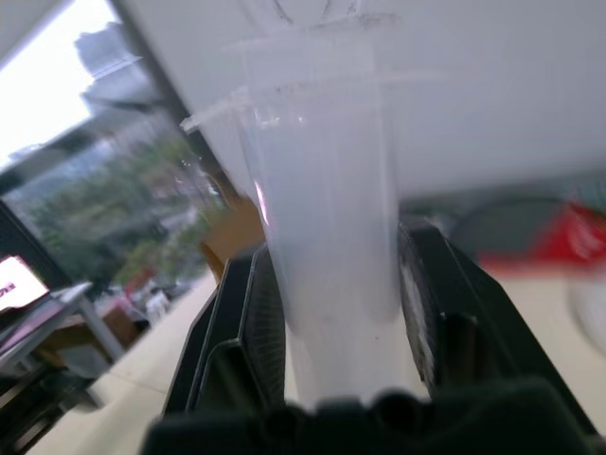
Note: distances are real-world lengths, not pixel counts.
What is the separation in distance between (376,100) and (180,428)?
6.8 cm

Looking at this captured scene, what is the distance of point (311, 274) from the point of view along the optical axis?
0.280 ft

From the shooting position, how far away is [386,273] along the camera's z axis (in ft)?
0.283

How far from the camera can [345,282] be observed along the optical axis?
0.086 meters

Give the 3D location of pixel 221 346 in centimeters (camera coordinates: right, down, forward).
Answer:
(-1.3, 2.0, 6.3)

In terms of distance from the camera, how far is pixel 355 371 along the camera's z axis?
95 millimetres

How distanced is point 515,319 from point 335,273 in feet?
0.119

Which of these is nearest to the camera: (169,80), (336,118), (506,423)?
(506,423)

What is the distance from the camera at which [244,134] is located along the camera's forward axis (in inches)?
3.06

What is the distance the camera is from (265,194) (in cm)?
8.1

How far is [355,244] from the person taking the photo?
83 mm

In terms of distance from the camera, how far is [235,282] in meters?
0.074

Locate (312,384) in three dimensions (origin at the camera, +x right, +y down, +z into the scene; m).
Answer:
(0.004, 0.041, 0.097)

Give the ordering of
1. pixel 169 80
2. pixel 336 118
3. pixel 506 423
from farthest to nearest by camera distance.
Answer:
pixel 169 80
pixel 336 118
pixel 506 423

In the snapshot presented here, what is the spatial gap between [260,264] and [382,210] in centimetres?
2.9

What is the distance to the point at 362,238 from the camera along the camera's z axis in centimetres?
8.2

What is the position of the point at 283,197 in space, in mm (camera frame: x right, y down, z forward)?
(-3, -6, 80)

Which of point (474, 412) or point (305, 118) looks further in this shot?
point (305, 118)

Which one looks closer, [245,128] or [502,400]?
[502,400]

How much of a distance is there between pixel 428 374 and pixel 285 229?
0.132 ft

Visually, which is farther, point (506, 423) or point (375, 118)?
point (375, 118)

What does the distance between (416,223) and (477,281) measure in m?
0.020
